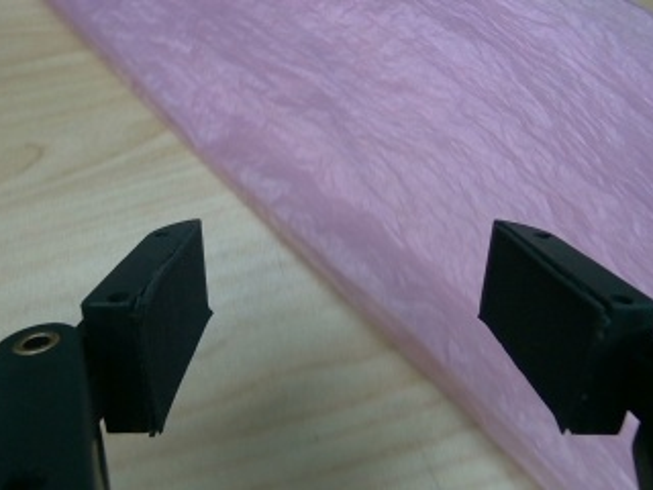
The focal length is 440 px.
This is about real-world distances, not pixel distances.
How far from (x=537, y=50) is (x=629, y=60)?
4.6 cm

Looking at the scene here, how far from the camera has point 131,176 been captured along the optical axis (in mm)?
164

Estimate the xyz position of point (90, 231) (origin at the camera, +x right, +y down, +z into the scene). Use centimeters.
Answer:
(-8.3, -0.5, 15.2)

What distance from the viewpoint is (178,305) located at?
0.278 feet

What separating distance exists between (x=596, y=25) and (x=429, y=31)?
91 mm

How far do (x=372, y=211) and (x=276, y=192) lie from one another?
0.121ft

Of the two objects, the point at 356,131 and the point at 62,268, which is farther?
the point at 356,131

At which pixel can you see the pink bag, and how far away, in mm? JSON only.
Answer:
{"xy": [490, 154], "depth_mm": 186}

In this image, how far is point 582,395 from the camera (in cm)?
7.7

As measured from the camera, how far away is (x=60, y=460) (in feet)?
0.157

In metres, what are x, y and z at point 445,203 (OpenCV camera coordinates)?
(0.046, -0.016, 0.173)

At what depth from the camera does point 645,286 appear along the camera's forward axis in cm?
16.6

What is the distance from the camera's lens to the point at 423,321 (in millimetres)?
151

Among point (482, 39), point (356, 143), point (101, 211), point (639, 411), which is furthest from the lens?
point (482, 39)

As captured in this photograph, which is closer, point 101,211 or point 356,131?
point 101,211

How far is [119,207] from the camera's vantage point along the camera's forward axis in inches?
6.21

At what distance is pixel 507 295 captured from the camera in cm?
9.9

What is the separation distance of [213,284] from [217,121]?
0.233 feet
